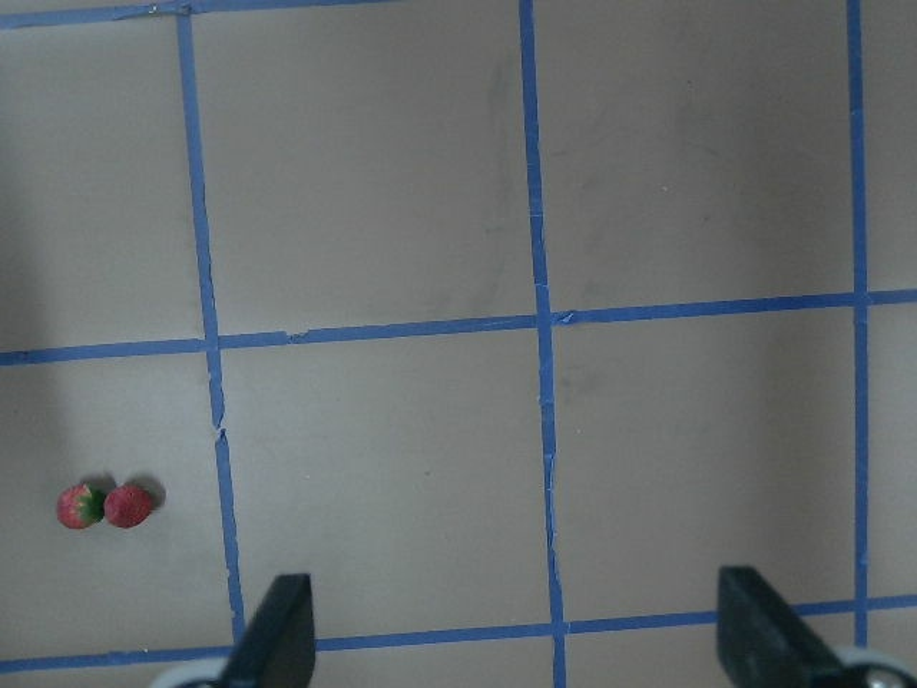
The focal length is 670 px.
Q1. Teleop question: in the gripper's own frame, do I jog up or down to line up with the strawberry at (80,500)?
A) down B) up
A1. A

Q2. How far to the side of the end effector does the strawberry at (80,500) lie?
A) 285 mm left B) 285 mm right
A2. A

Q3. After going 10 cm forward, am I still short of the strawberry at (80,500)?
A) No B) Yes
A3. B

